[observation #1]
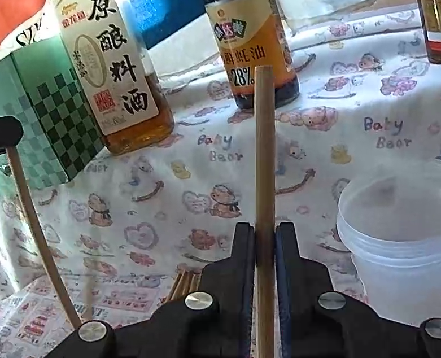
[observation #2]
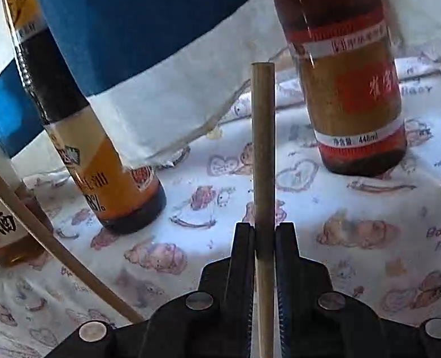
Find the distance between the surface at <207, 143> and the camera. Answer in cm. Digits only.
29.2

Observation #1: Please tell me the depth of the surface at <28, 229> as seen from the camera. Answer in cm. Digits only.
39.0

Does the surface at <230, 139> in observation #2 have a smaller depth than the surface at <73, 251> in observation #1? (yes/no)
Yes

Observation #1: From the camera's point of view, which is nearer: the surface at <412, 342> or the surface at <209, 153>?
surface at <412, 342>

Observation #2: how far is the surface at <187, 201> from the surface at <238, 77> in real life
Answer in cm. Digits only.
11.0

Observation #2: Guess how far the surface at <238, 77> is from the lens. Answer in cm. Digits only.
18.5

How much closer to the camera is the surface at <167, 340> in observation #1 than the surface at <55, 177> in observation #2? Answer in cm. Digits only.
25.8

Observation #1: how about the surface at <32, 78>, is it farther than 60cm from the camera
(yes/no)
No

